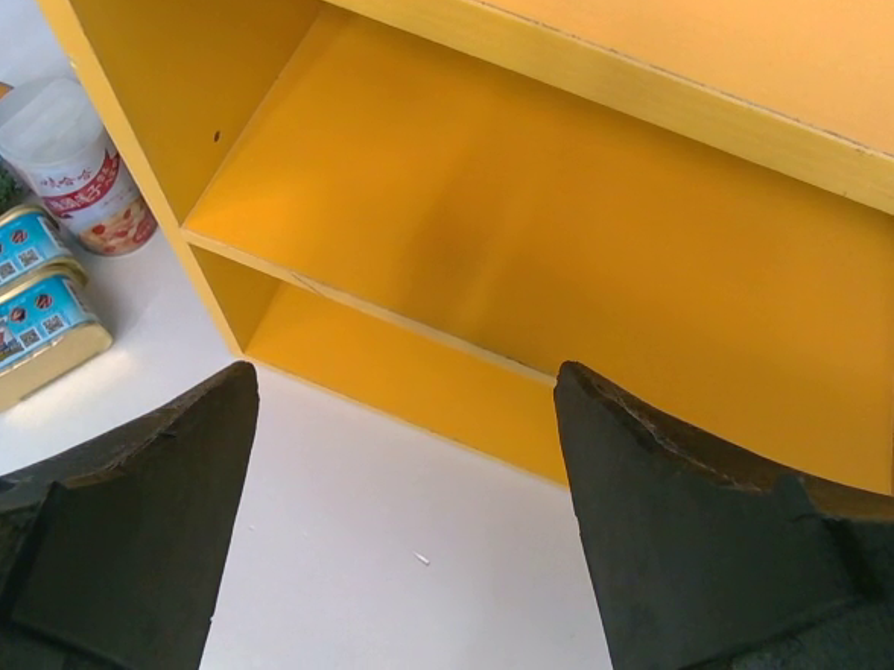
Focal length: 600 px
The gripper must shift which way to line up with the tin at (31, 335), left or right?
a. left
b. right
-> a
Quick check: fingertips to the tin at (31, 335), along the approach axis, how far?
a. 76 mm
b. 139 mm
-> b
